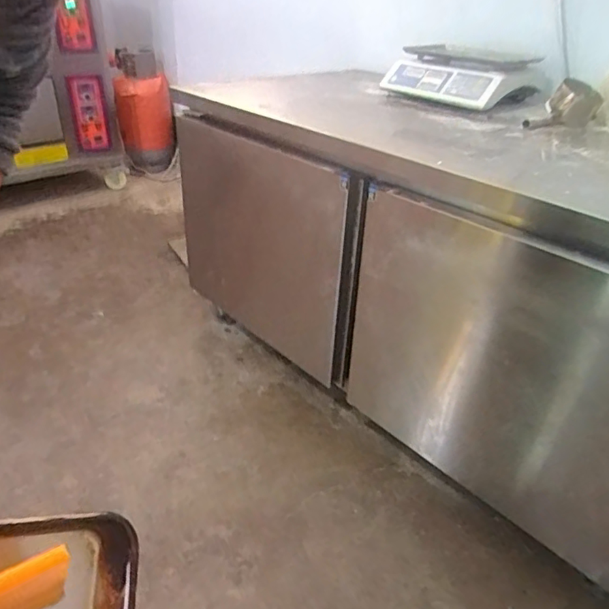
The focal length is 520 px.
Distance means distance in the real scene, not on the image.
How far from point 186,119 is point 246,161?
0.277 metres

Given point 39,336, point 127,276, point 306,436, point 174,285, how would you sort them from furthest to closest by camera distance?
1. point 127,276
2. point 174,285
3. point 39,336
4. point 306,436

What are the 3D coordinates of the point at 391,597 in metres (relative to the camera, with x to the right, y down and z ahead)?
(0.175, 0.589, 1.052)

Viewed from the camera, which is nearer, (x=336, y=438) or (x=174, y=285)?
(x=336, y=438)

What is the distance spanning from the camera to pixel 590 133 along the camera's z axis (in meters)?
1.265

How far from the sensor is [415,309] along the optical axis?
1097 millimetres

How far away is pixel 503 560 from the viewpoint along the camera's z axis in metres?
1.158

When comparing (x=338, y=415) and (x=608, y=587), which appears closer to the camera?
(x=608, y=587)

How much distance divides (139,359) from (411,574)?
3.467 feet

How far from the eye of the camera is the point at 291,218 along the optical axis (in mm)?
1344

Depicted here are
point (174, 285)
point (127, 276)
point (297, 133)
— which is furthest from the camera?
point (127, 276)

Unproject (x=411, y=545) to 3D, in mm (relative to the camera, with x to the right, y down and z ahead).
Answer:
(239, 538, 1165)

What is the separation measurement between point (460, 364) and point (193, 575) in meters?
0.716

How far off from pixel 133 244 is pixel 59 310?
64.7 cm

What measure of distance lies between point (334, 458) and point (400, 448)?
0.609ft

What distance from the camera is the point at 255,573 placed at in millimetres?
1100

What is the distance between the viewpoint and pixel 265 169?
136.8 cm

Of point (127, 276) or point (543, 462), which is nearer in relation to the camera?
point (543, 462)

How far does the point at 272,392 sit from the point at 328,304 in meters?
0.422

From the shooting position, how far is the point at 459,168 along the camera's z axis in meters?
0.991

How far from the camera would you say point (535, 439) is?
982mm

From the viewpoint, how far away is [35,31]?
36.7 cm

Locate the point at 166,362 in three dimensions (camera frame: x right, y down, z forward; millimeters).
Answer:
(-448, 189, 1700)
